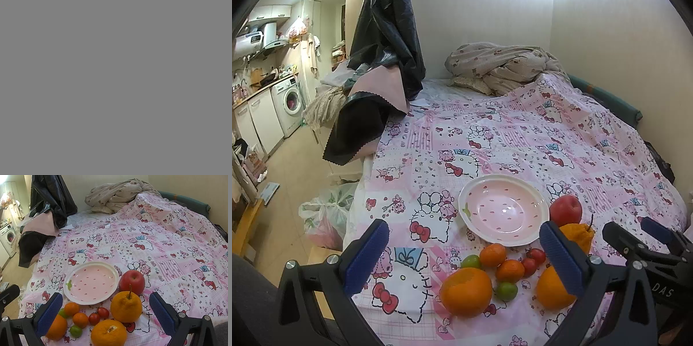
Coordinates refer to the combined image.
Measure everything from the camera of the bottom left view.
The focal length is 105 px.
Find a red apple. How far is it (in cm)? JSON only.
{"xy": [132, 281], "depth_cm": 28.6}
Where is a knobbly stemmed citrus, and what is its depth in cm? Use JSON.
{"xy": [126, 307], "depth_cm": 21.0}
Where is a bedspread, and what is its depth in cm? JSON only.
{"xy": [169, 245], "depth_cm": 44.9}
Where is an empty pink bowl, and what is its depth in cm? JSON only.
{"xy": [110, 273], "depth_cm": 39.1}
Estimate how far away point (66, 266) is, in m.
0.47
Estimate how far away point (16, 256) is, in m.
1.83
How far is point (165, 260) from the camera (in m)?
0.38
